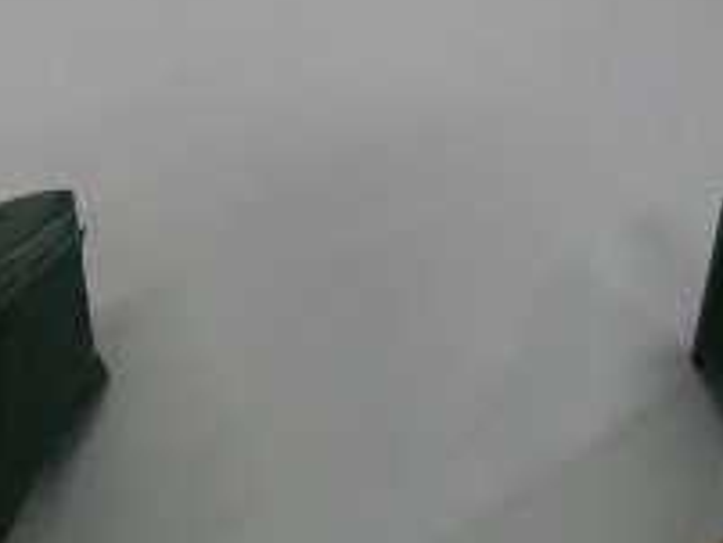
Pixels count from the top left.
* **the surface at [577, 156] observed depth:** 0.124 metres
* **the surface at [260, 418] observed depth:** 0.099 metres
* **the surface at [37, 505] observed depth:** 0.092 metres
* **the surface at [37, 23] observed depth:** 0.137 metres
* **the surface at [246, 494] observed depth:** 0.094 metres
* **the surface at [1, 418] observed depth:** 0.070 metres
